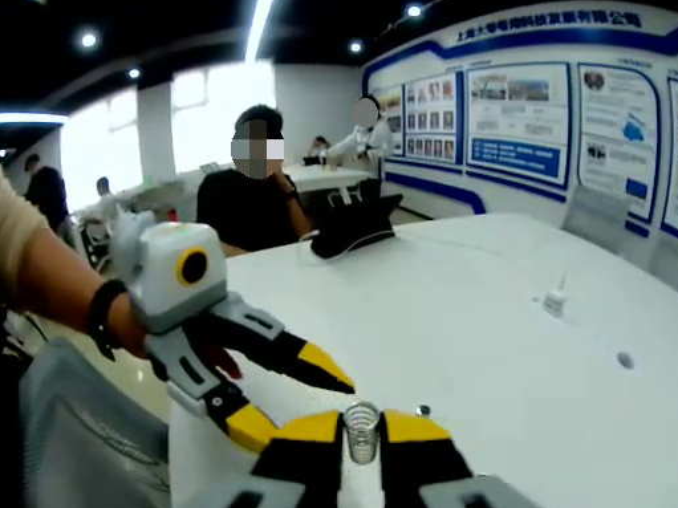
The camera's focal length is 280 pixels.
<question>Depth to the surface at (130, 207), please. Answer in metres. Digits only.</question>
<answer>3.61</answer>
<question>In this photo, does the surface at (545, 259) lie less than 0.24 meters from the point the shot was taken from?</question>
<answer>no</answer>
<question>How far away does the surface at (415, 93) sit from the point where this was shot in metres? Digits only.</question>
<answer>3.11</answer>
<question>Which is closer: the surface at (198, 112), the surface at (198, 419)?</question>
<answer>surface at (198, 419)</answer>
